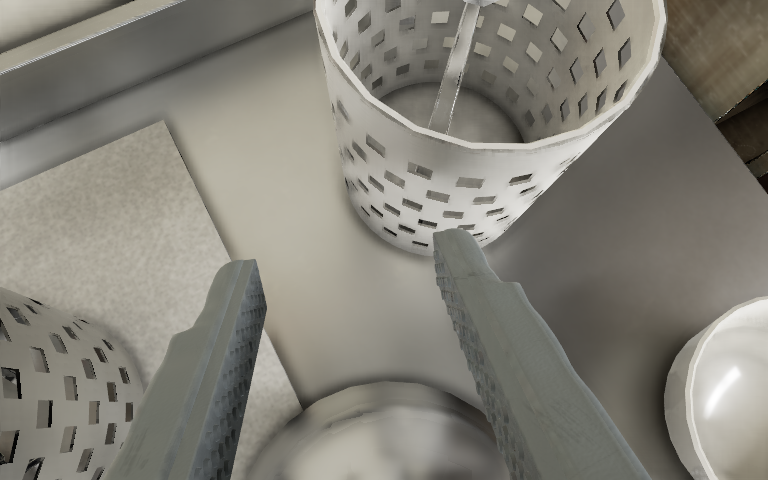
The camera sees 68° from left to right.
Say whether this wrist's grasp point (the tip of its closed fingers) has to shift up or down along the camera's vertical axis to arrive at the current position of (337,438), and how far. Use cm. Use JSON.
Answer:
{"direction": "down", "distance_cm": 6.9}

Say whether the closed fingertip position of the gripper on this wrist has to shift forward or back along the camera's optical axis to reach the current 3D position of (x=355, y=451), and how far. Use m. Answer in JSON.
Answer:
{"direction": "forward", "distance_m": 0.049}

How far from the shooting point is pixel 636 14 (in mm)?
193

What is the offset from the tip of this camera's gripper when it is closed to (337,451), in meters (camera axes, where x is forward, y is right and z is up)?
(0.051, -0.007, -0.072)

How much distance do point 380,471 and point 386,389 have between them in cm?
5.1

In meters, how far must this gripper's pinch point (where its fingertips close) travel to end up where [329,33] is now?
0.071

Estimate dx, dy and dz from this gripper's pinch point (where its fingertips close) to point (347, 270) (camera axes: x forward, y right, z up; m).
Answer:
(0.120, -0.008, -0.006)

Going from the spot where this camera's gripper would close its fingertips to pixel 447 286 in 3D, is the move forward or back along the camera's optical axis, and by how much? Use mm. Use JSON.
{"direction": "back", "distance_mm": 24}

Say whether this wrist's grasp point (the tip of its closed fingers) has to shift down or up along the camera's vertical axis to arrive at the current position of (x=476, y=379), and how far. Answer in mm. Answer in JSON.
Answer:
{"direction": "down", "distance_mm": 21}

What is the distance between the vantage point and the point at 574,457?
8.0 cm

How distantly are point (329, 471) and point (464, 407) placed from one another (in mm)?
73

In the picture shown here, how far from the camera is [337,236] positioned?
29.2cm

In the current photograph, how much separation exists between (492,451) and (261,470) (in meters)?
0.097

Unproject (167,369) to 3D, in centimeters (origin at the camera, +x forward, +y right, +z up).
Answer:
(11.5, -4.4, -2.6)

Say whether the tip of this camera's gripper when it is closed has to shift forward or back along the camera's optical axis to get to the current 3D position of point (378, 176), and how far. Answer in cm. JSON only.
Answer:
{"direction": "forward", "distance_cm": 4.4}

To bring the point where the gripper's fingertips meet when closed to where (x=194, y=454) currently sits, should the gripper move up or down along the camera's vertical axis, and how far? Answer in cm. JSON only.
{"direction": "down", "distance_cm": 2.6}

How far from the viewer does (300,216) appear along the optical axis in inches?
11.59

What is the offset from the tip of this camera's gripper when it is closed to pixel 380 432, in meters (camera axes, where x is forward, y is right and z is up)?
(0.055, 0.009, -0.066)

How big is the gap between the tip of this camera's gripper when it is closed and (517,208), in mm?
91

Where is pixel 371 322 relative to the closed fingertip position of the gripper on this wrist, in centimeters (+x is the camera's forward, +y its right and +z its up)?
(11.3, 0.4, -3.2)
